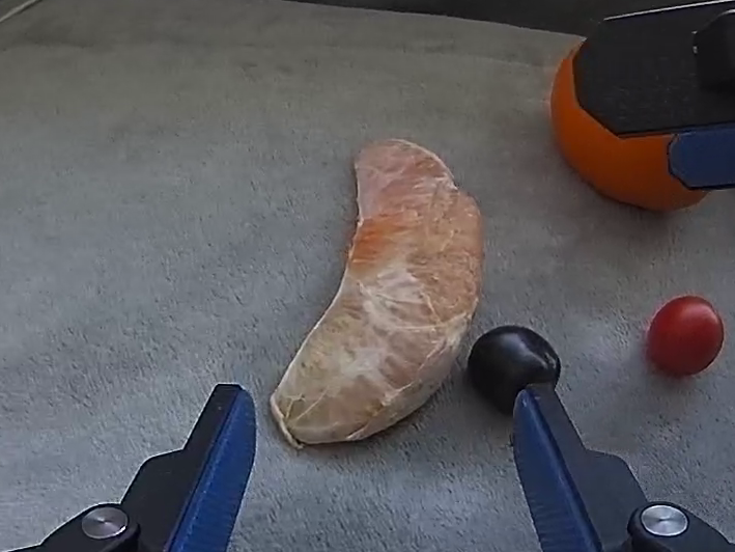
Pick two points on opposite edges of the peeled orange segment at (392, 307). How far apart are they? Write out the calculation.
True size: about 3.5 cm
Opposite edges: (339, 288), (464, 333)
Size in the image = sqrt((464 - 339)^2 + (333 - 288)^2) = 133 px
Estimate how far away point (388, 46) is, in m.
0.269
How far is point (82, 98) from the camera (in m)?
0.214
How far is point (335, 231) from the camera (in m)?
0.196
